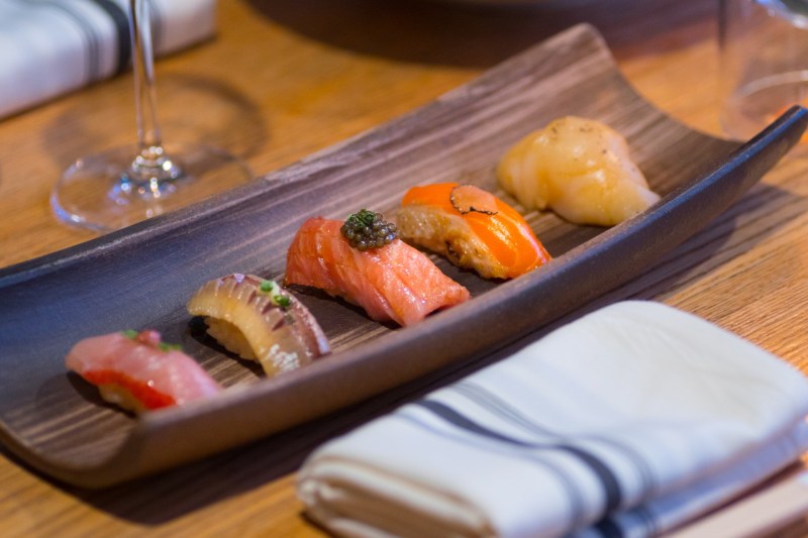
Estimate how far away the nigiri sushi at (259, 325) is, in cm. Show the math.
Edge pixels: (210, 280), (310, 362)
Physical size ≈ 4.2 cm
Size in the image = √((310 - 210)² + (362 - 280)²) = 129 px
Focal length ≈ 2800 px
Depth = focal length · physical size / size in the image = 2800 · 4.2 / 129 = 91.2 cm
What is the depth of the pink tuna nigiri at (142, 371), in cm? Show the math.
Edge pixels: (64, 360), (220, 390)
Physical size ≈ 5.1 cm
Size in the image = √((220 - 64)² + (390 - 360)²) = 159 px
Depth = focal length · physical size / size in the image = 2800 · 5.1 / 159 = 89.8 cm
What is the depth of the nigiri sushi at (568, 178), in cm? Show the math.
Edge pixels: (496, 177), (645, 177)
Physical size ≈ 5.3 cm
Size in the image = 645 - 496 = 149 px
Depth = focal length · physical size / size in the image = 2800 · 5.3 / 149 = 99.6 cm
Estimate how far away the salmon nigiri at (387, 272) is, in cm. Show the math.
Edge pixels: (297, 230), (469, 299)
Physical size ≈ 6.3 cm
Size in the image = √((469 - 297)² + (299 - 230)²) = 185 px
Depth = focal length · physical size / size in the image = 2800 · 6.3 / 185 = 95.4 cm
